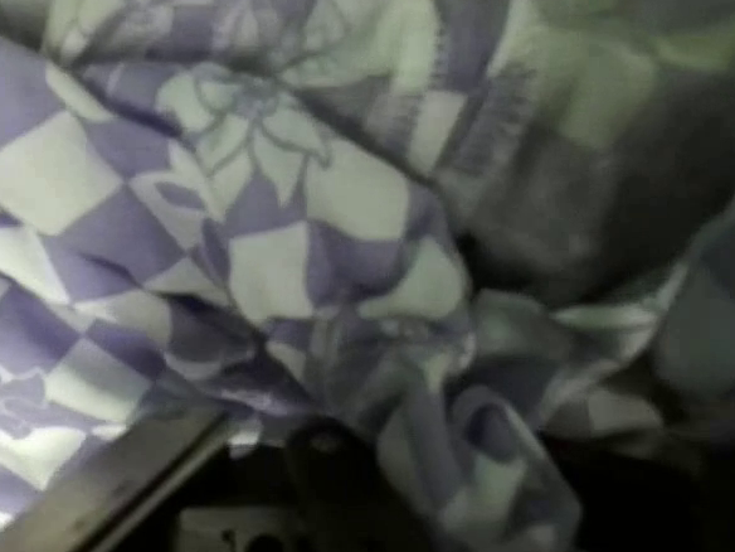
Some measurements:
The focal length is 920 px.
The spot at pixel 550,489 lies at roughly 11.6 centimeters from the camera.
The camera sees the spot at pixel 477,110 at a depth of 14.5 centimeters.
In the real scene, the spot at pixel 550,489 and the spot at pixel 540,39 are separated by 6.8 centimeters, point to point.
The spot at pixel 136,103 appears at a camera distance of 12.8 centimeters.
In the real scene, the spot at pixel 657,165 and the spot at pixel 529,59 are separated by 2.5 centimeters, point to point.
The depth of the spot at pixel 38,335 is 14.3 centimeters.
Seen from the camera, the spot at pixel 657,165 lies at a depth of 14.5 centimeters.
